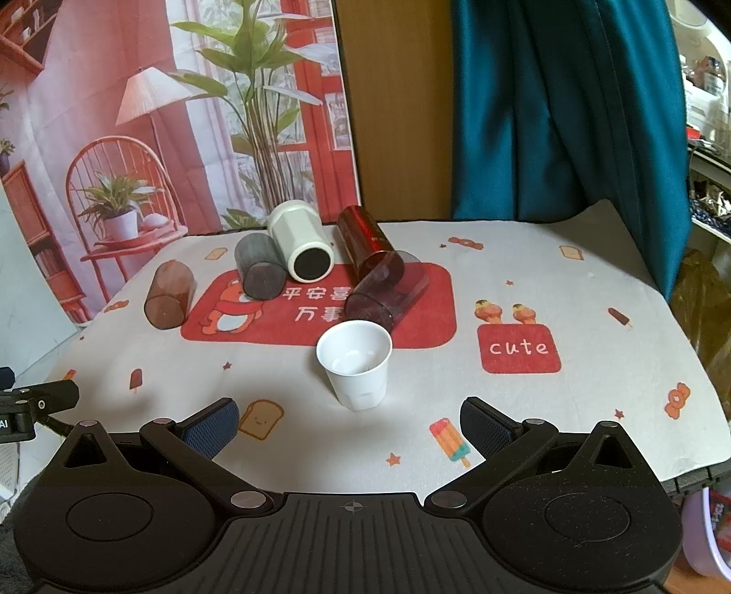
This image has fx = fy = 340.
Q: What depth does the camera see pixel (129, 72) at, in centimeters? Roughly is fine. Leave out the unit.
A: 54
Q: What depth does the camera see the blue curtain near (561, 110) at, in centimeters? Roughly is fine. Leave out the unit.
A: 36
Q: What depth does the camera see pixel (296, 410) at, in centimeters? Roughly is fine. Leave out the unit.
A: 32
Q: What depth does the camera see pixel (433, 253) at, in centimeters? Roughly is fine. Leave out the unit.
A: 51
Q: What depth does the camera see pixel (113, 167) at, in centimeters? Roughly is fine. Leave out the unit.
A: 70
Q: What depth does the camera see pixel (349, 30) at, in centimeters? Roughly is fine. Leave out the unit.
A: 53
